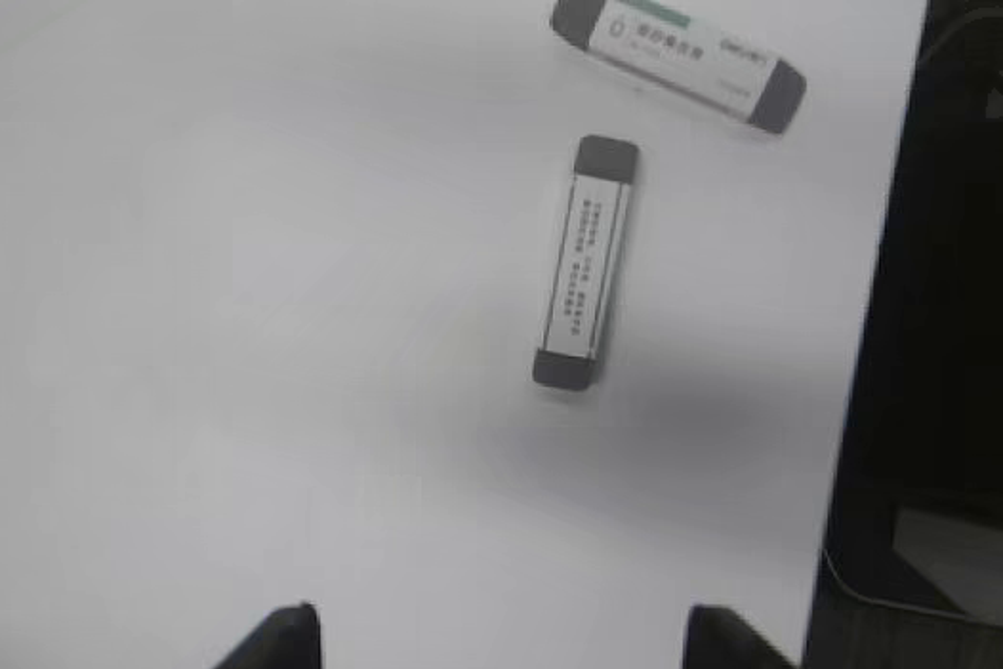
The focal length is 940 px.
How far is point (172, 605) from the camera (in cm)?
27.2
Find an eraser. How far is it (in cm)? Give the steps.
Position in the image: (605, 162)
Endpoints: (561, 387), (611, 140)
Size in pixels = sqrt((611 - 561)^2 + (387 - 140)^2) = 252 px
Physical size: about 6.5 cm
Depth = focal length * physical size / size in pixels = 940 * 6.5 / 252 = 24.2 cm
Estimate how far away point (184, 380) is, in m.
0.27
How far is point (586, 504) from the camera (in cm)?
25.6
